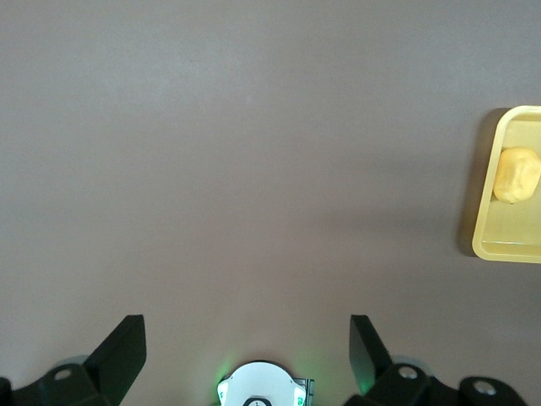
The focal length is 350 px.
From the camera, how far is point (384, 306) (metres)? 0.662 m
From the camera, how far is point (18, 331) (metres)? 0.747 m
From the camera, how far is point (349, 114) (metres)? 0.580 m
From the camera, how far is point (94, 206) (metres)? 0.659 m
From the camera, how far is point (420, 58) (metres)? 0.551 m
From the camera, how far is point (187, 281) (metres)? 0.682 m
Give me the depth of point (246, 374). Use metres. 0.706 m
